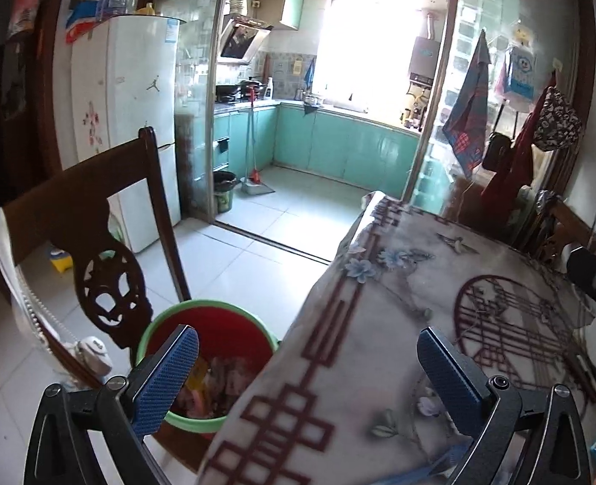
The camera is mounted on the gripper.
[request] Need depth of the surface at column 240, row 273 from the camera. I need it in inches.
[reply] About 58.3 in.
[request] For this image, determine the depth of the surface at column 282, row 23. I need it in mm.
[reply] About 2168 mm.
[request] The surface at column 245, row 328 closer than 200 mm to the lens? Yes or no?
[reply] No.
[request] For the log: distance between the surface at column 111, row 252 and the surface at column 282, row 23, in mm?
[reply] About 3028 mm.
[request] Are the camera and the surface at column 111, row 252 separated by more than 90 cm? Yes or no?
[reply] No.
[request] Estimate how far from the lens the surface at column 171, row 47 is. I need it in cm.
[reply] About 108.3 cm.
